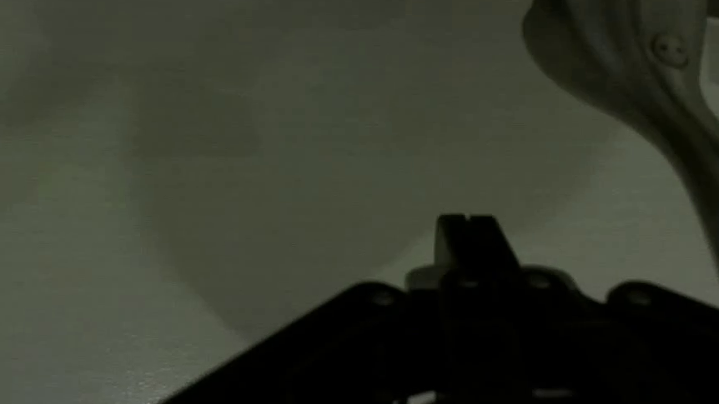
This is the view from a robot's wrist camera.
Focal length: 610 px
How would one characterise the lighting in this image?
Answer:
Dim, with soft shadows
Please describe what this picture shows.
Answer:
A dark gripper extends from the bottom over a plain pale surface marked by soft shadows, with a smooth, curved greyish object partly visible at the upper right.
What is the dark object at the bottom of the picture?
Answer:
A robotic gripper
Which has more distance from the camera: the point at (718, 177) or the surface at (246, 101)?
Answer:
surface at (246, 101)
